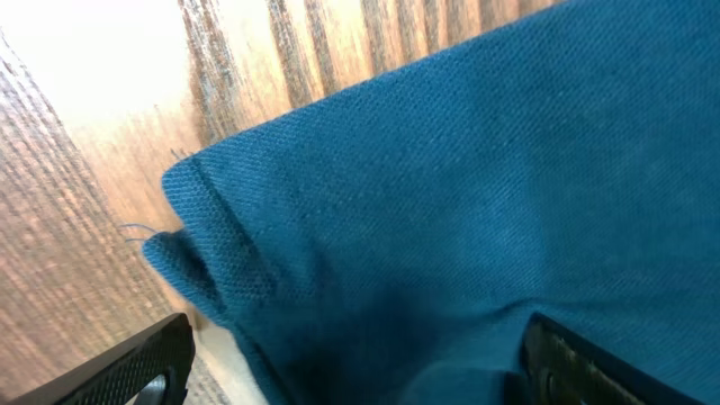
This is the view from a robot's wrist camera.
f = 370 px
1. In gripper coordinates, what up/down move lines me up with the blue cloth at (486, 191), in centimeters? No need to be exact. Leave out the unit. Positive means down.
-4
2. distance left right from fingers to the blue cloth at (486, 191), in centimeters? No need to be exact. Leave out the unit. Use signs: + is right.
+3
